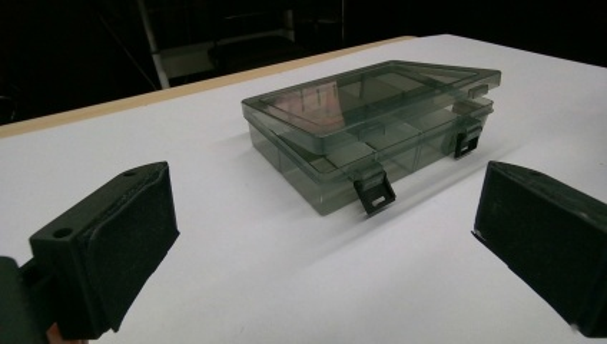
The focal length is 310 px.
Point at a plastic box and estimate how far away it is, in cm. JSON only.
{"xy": [348, 129], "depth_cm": 20.1}
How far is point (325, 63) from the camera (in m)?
0.511
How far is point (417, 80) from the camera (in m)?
0.323
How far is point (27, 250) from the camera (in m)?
0.215
